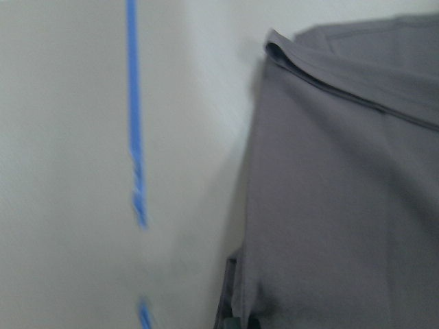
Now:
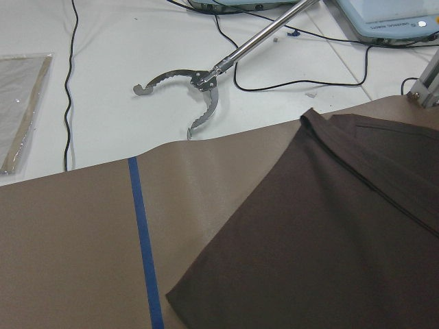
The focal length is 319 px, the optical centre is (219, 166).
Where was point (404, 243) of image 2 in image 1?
out of view
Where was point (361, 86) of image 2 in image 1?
out of view
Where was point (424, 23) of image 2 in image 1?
out of view
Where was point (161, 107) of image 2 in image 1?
out of view
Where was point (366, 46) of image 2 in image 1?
out of view
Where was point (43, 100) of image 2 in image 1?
out of view
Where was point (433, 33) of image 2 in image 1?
out of view
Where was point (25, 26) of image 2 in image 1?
out of view
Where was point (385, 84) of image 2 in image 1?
out of view
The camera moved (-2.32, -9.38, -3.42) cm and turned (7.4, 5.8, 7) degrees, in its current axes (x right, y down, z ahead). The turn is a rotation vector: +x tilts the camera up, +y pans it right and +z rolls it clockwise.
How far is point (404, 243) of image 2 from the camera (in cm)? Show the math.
Same point in image 1: out of view, so can't triangulate
Depth by eye: about 31.5 cm
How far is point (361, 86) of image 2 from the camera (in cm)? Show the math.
Same point in image 1: out of view, so can't triangulate
Depth by eye: about 58.3 cm
